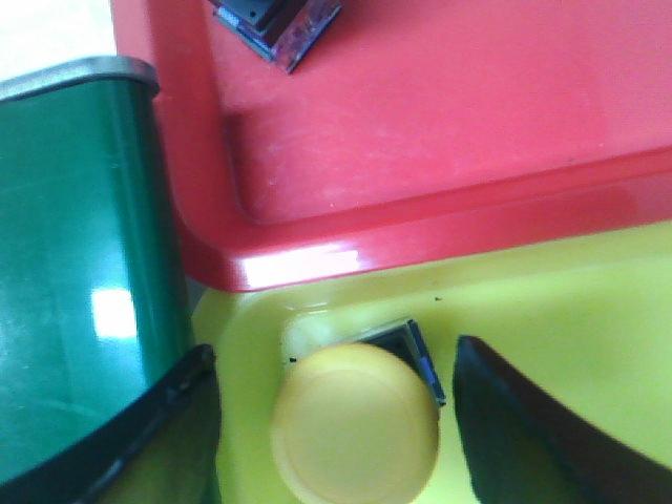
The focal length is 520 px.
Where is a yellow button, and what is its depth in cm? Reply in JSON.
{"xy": [355, 427], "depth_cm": 11.4}
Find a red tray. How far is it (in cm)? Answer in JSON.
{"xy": [442, 128], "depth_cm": 19.1}
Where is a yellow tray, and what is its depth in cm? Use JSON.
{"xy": [574, 310], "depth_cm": 18.1}
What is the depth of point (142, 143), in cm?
14.2
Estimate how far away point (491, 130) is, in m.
0.188
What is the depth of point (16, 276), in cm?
14.0
